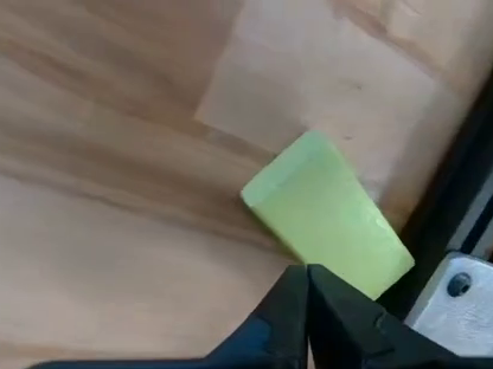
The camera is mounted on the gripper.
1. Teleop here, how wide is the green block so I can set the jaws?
31 mm.
